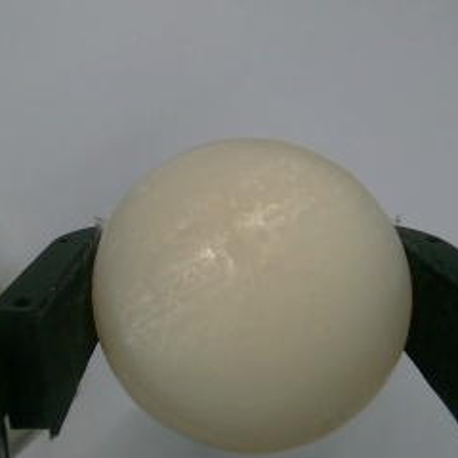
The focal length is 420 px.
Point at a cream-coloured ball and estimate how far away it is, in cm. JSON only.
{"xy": [252, 283], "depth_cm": 7.2}
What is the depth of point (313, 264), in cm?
7.3
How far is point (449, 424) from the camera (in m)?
0.17
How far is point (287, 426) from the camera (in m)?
0.07
